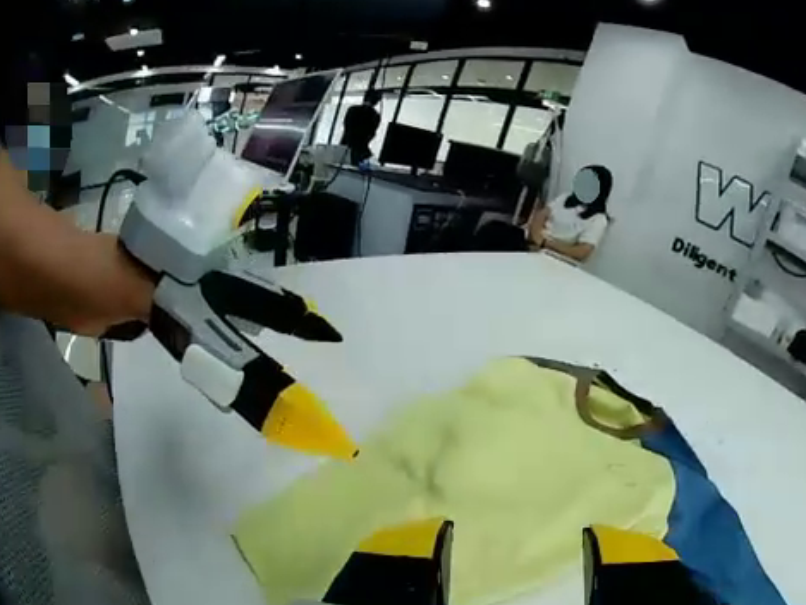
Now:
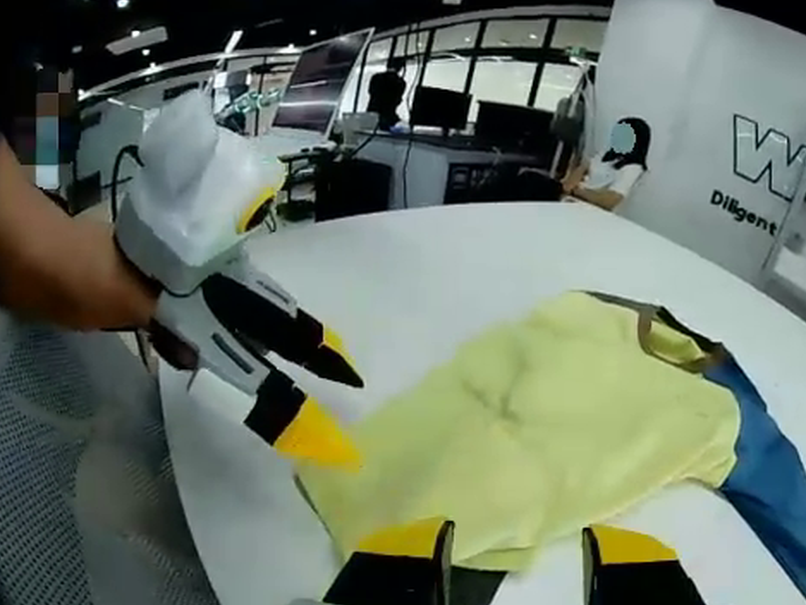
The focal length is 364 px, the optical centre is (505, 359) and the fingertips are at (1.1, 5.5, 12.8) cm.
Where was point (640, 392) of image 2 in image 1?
[571, 462]
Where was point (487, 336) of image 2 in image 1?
[420, 403]
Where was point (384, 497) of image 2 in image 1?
[309, 566]
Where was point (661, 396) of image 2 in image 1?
[593, 465]
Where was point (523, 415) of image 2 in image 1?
[447, 487]
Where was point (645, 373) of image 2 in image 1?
[578, 442]
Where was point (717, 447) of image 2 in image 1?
[649, 518]
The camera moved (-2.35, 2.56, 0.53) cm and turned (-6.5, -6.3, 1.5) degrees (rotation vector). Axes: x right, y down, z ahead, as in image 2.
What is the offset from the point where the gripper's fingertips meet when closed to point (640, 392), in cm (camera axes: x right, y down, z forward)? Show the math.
Same point in image 1: (571, 462)
Lens distortion: too large to triangulate
Estimated depth ≈ 30.3 cm
Right of the camera ≈ 11.8 cm
Down from the camera ≈ 2.9 cm
Offset = (right, down, depth) - fingertips = (11.8, 2.9, 30.3) - (1.1, 5.5, 12.8) = (10.7, -2.6, 17.5) cm
Between the fingers? no
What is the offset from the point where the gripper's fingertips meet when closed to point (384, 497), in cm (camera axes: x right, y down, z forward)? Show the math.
Same point in image 1: (309, 566)
Lens distortion: too large to triangulate
Estimated depth ≈ 18.4 cm
Right of the camera ≈ -6.7 cm
Down from the camera ≈ 7.7 cm
Offset = (right, down, depth) - fingertips = (-6.7, 7.7, 18.4) - (1.1, 5.5, 12.8) = (-7.8, 2.2, 5.6) cm
Between the fingers? no
